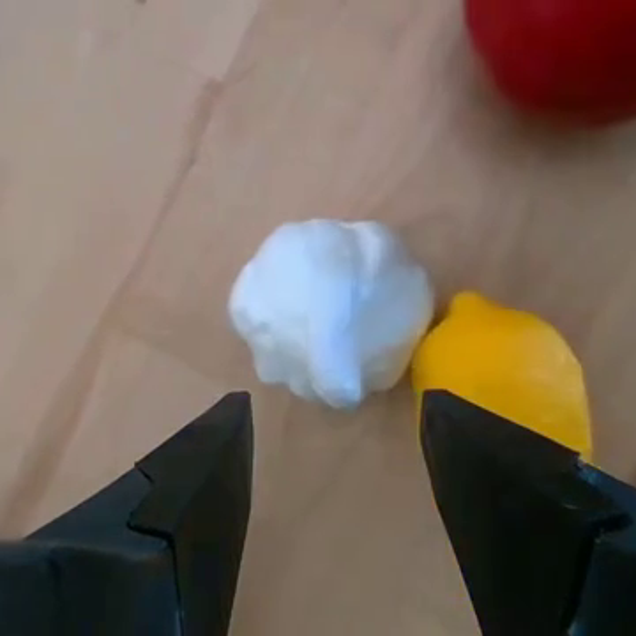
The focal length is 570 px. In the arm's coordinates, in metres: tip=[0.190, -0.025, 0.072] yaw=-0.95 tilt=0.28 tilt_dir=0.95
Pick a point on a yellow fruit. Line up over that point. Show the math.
Yellow fruit: at (500, 364)
Where the gripper would land: (334, 385)
Offset right in the picture ≈ 0.043 m
Offset up in the picture ≈ 0.005 m
Picture right, in the arm's axes = (cos(yaw), sin(yaw)) = (cos(-0.95), sin(-0.95)) = (0.582, -0.813)
Picture up, in the arm's axes = (-sin(yaw), cos(yaw)) = (0.813, 0.582)
Move = offset right · picture right + offset up · picture up = 0.043 · (0.582, -0.813) + 0.005 · (0.813, 0.582) = (0.029, -0.032) m
New position = tip + move = (0.190, -0.025) + (0.029, -0.032) = (0.219, -0.057) m
Length of the move = √(0.029² + (-0.032)²) = 0.043 m
Lined up already (within 0.02 m)? 0.043 ≥ 0.02, so no
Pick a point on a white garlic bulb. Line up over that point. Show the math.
White garlic bulb: at (333, 334)
Where the gripper would land: (334, 385)
Offset right in the picture ≈ 0.000 m
Offset up in the picture ≈ 0.014 m
Picture right, in the arm's axes = (cos(yaw), sin(yaw)) = (cos(-0.95), sin(-0.95)) = (0.582, -0.813)
Picture up, in the arm's axes = (-sin(yaw), cos(yaw)) = (0.813, 0.582)
Move = offset right · picture right + offset up · picture up = 0.000 · (0.582, -0.813) + 0.014 · (0.813, 0.582) = (0.011, 0.008) m
New position = tip + move = (0.190, -0.025) + (0.011, 0.008) = (0.201, -0.017) m
Length of the move = √(0.011² + 0.008²) = 0.014 m
Lined up already (within 0.02 m)? 0.014 < 0.02, so yes
